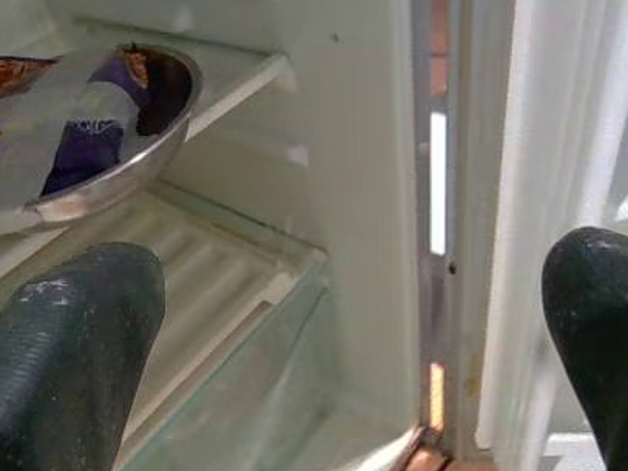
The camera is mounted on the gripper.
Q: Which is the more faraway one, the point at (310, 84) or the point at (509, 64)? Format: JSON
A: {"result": "point at (310, 84)"}
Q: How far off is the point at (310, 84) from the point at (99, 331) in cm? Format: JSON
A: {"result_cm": 36.8}
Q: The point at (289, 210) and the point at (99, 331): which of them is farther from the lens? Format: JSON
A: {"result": "point at (289, 210)"}
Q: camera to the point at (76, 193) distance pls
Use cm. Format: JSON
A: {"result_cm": 28.5}
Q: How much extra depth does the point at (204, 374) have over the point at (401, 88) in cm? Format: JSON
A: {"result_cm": 8.3}
